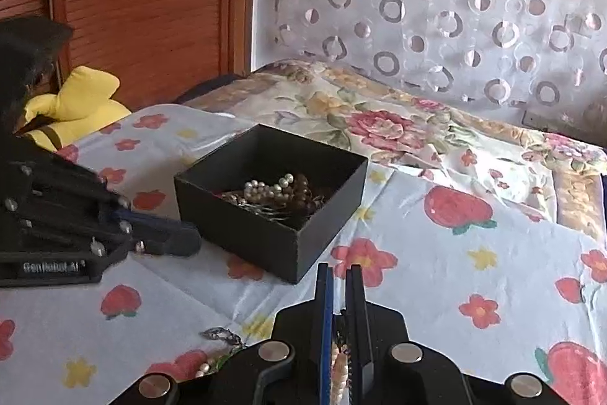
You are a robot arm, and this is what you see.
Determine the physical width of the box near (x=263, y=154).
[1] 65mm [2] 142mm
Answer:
[2] 142mm
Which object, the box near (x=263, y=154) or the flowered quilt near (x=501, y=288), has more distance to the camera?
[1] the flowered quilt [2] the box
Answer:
[2] the box
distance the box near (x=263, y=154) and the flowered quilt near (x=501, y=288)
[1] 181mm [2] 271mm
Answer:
[2] 271mm
